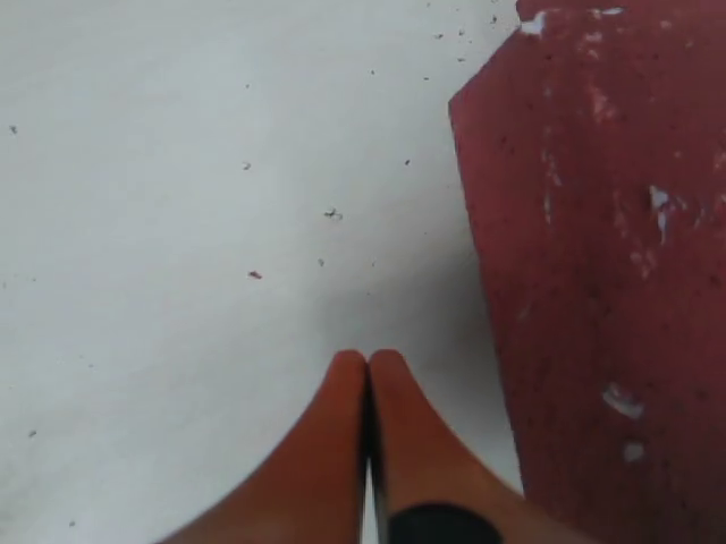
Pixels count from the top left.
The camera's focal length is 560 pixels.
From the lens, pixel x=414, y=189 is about 21.2 cm away.
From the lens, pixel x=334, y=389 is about 9.7 cm away.
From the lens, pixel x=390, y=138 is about 21.3 cm away.
